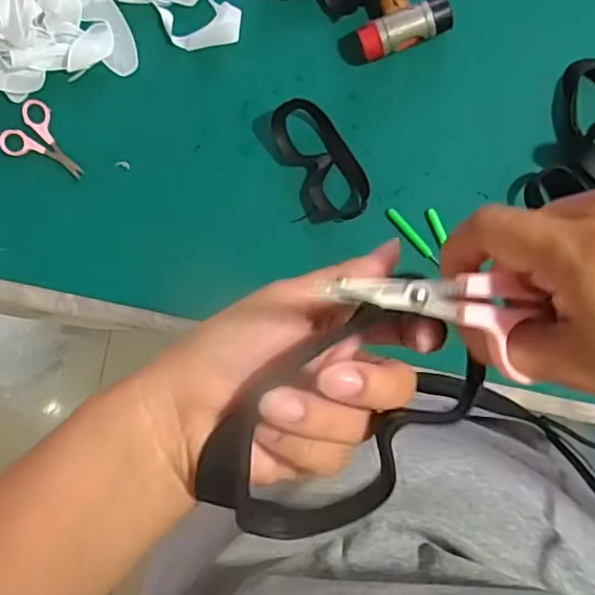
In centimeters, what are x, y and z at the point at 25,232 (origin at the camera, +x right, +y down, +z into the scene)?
(-31.6, -7.7, 69.1)

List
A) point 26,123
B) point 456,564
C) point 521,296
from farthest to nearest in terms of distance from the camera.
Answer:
point 26,123, point 456,564, point 521,296

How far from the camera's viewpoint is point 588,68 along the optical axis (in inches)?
22.93

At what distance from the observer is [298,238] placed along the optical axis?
64.6 centimetres

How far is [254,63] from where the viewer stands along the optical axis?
645 millimetres

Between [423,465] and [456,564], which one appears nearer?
[456,564]

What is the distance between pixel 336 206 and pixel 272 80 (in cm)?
16.1

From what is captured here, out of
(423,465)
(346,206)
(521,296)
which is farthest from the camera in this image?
(346,206)

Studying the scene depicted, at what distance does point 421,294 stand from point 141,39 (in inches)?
23.37

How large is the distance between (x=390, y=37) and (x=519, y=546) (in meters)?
0.485

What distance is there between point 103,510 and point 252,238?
0.443 meters

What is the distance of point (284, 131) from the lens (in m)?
0.628

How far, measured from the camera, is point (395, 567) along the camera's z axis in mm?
278

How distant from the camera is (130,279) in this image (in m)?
0.678

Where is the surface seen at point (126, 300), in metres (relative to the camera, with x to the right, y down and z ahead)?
(-0.194, 0.002, 0.680)

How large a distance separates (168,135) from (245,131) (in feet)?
0.297

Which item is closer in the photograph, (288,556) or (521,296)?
(521,296)

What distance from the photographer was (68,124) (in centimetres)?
68.1

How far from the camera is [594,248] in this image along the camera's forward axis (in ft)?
0.602

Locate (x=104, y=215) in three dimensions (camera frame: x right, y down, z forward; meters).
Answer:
(-0.221, -0.094, 0.679)

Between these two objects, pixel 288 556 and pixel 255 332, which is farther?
pixel 288 556

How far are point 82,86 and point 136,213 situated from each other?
0.162m

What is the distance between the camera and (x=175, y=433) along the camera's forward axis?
0.773 feet
